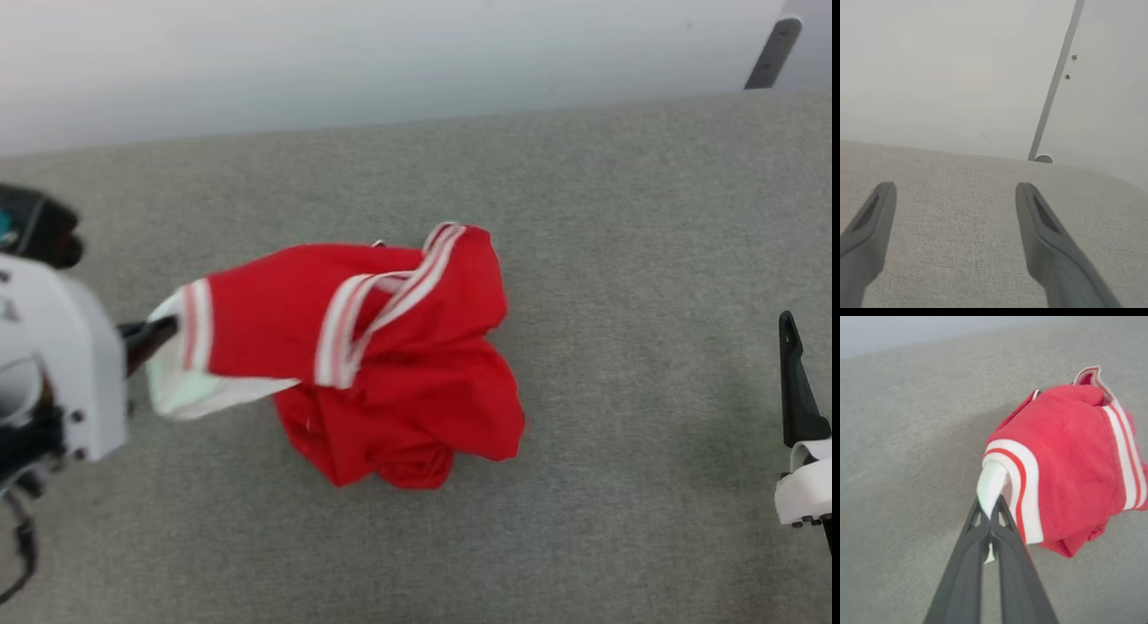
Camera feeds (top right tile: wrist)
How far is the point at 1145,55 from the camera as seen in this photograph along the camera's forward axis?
621mm

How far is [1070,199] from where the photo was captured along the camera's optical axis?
37.7cm

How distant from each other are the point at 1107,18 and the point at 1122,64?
0.321 ft

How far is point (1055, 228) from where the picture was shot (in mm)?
89

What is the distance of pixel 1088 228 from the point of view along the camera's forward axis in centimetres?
33.2

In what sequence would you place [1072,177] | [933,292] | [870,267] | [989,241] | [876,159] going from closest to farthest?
[870,267] → [933,292] → [989,241] → [876,159] → [1072,177]

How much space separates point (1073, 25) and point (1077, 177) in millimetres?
282

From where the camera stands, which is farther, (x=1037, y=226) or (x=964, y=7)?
(x=964, y=7)

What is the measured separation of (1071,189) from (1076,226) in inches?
3.07

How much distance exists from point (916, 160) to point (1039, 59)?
0.975ft

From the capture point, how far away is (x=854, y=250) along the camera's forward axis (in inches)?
3.06

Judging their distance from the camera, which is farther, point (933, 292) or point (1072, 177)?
point (1072, 177)

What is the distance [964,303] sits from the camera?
0.718 feet

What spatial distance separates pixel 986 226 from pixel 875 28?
36.6 centimetres

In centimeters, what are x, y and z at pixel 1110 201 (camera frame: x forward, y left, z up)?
(39.9, -14.1, -5.8)

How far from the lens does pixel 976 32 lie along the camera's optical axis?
19.41 inches

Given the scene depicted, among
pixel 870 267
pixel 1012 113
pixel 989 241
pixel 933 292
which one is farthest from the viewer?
pixel 1012 113

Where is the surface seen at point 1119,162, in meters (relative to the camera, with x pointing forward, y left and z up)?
(0.744, -0.286, -0.020)

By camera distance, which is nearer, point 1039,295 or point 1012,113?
point 1039,295

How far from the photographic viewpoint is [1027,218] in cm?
9.3

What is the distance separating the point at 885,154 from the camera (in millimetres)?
367

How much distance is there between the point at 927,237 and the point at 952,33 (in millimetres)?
352

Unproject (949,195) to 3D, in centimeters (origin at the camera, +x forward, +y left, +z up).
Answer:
(31.8, 4.7, -4.4)
